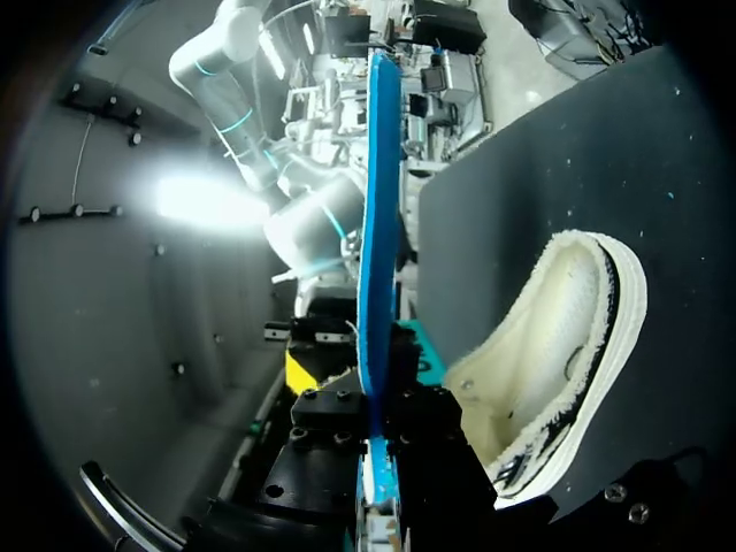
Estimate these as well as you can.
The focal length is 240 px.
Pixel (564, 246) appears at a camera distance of 10.7 centimetres.
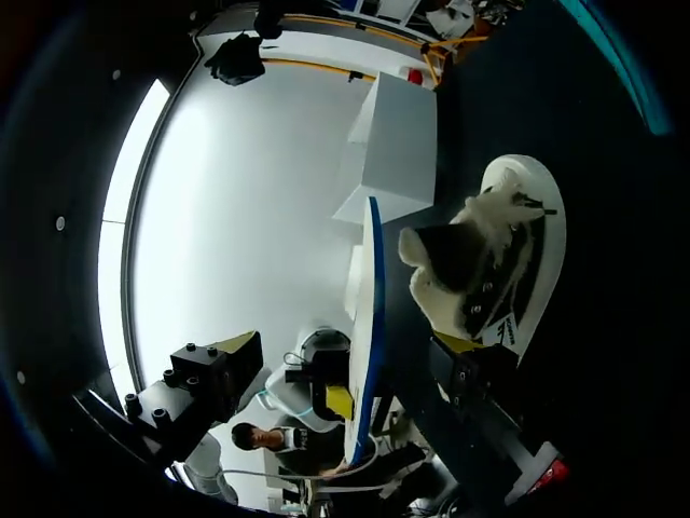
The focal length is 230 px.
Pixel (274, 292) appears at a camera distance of 153.2 centimetres.
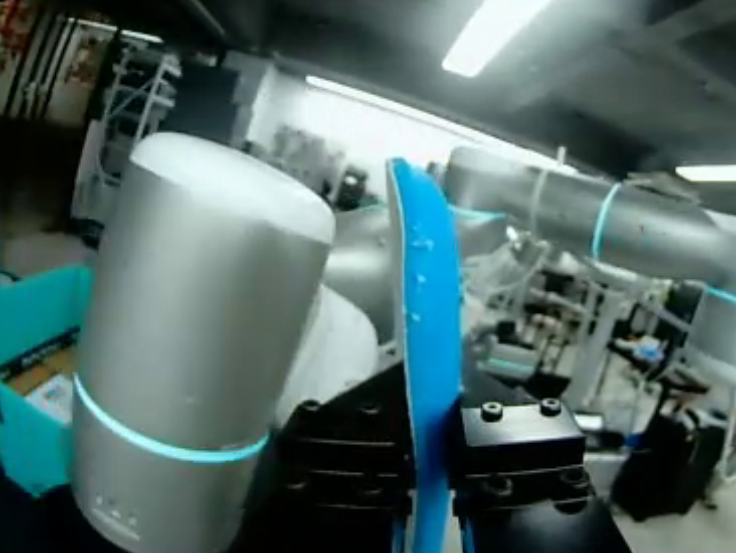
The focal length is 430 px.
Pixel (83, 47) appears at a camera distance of 317.5 centimetres.
